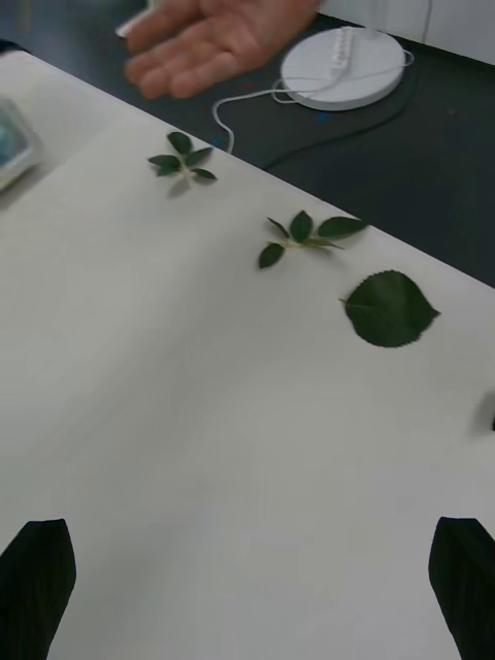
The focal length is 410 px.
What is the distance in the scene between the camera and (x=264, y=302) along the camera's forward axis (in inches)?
20.38

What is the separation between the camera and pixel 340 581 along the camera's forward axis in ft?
1.22

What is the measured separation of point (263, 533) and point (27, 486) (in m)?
0.28

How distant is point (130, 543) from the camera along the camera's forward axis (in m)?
0.41

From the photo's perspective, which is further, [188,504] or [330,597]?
[188,504]

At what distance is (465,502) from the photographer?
0.38m

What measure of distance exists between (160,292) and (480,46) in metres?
1.92

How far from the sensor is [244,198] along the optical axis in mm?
605

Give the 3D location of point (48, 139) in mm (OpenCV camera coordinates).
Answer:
(-364, -361, 755)

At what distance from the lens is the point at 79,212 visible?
0.65 meters

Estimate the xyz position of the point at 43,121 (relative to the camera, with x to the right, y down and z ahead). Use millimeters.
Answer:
(-389, -412, 786)

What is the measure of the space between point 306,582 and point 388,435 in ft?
0.53

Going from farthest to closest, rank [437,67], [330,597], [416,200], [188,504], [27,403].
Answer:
[437,67]
[416,200]
[27,403]
[188,504]
[330,597]

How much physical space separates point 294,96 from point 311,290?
63.80 inches

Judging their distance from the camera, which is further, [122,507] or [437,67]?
[437,67]

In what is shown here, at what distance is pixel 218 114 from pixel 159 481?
6.025 feet

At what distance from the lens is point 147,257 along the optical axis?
1.914 ft

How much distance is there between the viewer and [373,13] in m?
1.78

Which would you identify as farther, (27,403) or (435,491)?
(27,403)

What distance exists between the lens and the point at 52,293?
0.58m

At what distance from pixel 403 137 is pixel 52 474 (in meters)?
1.72

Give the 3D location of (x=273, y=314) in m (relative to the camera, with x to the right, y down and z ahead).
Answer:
(0.039, -0.022, 0.508)

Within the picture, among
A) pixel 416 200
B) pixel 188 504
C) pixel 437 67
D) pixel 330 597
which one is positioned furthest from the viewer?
pixel 437 67
